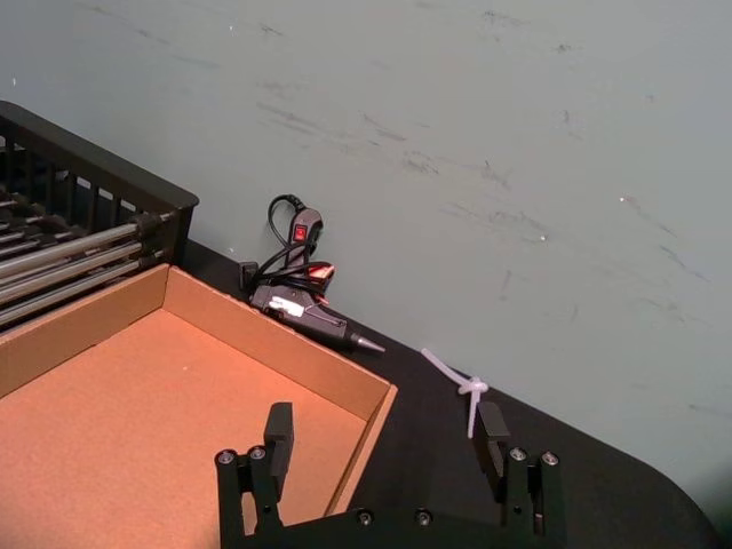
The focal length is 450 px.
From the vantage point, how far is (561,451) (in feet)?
1.265

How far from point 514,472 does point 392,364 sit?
25.9cm

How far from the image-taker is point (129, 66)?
0.429m

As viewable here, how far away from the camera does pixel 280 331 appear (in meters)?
0.334

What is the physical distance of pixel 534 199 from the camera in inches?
13.97

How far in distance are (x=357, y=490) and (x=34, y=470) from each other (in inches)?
6.91

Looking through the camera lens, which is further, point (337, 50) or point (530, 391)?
point (530, 391)

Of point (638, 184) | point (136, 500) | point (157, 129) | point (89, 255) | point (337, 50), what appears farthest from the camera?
point (157, 129)

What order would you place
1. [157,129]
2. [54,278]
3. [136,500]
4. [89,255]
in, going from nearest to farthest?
[136,500] → [54,278] → [89,255] → [157,129]

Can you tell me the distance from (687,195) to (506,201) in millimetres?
126

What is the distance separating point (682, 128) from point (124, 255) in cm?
39.5

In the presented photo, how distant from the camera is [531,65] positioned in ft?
1.060

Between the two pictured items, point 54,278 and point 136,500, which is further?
point 54,278

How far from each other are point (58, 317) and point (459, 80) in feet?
1.036

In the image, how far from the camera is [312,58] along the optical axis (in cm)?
37.2

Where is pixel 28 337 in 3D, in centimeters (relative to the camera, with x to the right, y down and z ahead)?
(-18.9, 3.1, 24.7)

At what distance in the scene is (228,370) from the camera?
1.087ft

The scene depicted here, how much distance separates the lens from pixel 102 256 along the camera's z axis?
11.40 inches

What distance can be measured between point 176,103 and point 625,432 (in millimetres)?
517

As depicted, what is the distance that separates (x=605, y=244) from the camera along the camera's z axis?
35.0 cm

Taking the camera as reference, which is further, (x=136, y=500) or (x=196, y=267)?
(x=196, y=267)

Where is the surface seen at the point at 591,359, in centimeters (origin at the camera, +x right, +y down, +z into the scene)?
(19.3, 6.8, 38.8)

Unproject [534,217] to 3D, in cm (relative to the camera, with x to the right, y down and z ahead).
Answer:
(13.3, -5.1, 36.0)
